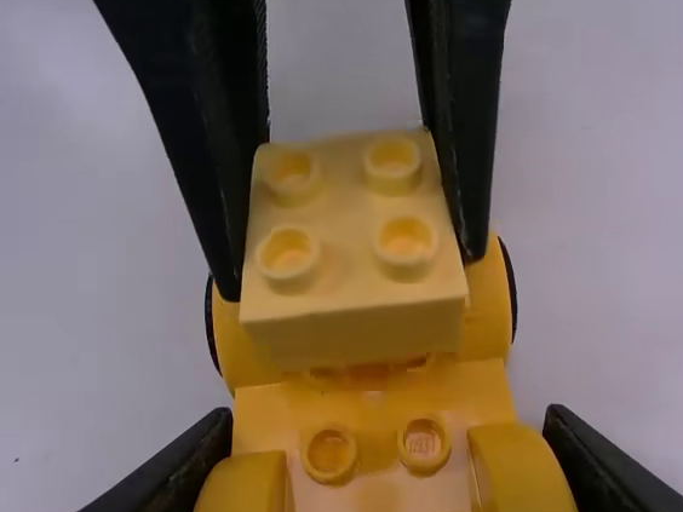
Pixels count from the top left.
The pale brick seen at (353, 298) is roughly 33mm across.
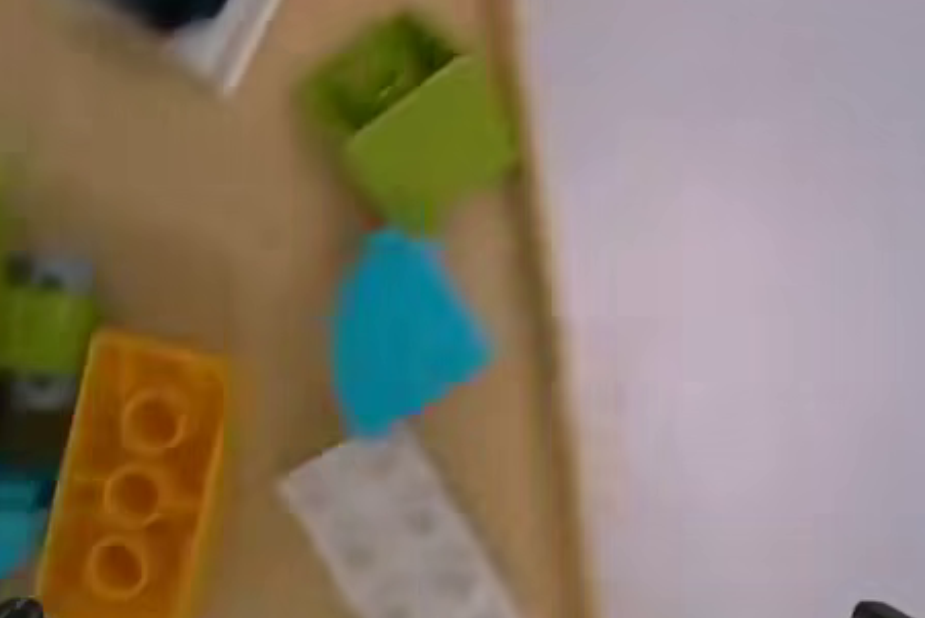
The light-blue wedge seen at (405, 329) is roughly 29mm across.
